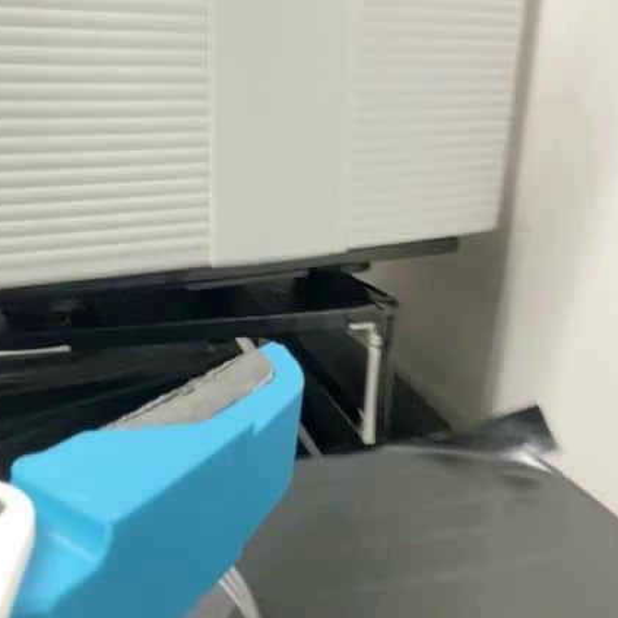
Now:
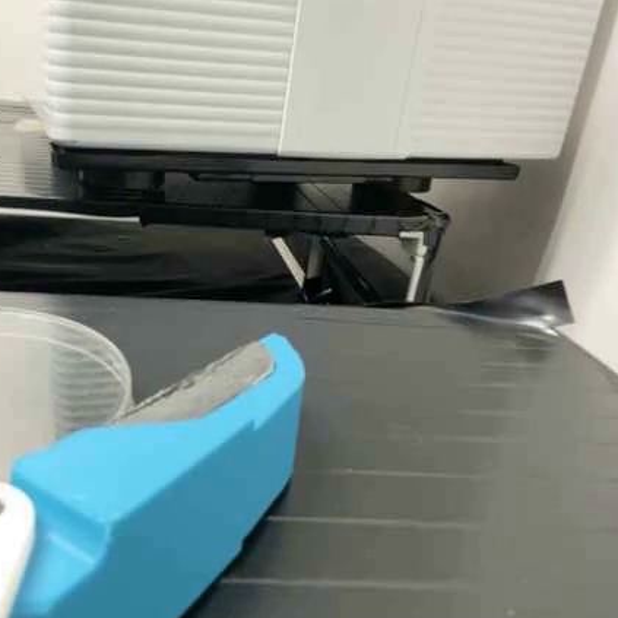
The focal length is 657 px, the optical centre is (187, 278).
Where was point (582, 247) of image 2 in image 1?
[535, 318]
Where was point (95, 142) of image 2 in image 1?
[8, 282]
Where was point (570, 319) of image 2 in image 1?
[553, 445]
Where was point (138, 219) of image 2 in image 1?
[68, 348]
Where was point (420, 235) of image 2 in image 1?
[370, 326]
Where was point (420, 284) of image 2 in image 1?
[378, 381]
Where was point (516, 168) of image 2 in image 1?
[454, 240]
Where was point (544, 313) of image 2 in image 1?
[526, 441]
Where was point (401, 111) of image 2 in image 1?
[332, 206]
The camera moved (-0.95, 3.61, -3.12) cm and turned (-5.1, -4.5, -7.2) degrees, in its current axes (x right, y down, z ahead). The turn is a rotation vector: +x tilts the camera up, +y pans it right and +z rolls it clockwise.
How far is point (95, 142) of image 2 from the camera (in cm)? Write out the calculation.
Same point in image 1: (8, 282)
Lens distortion: small
With the camera's turn undone = (8, 282) rotated by (5.1, 4.5, 7.2) degrees = (66, 205)
Disparity in y = 205 - 142 = 63 px
Pixels from centre = 205 - 278 = -73 px
Depth = (focal length × move down - pixels from centre × move ahead) / disparity = (657 × 3.61 - (-73) × (-3.12)) / 63 = (2371.77 - 227.76) / 63 = 2144.01 / 63 = 34.0 cm
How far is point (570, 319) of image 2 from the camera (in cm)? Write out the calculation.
Same point in image 1: (553, 445)
Lens distortion: small
With the camera's turn undone = (553, 445) rotated by (5.1, 4.5, 7.2) degrees = (593, 439)
Disparity in y = 439 - 319 = 120 px
Pixels from centre = 439 - 278 = 161 px
Depth = (focal length × move down - pixels from centre × move ahead) / disparity = (657 × 3.61 - 161 × (-3.12)) / 120 = (2371.77 - (-502.32)) / 120 = 2874.09 / 120 = 24.0 cm
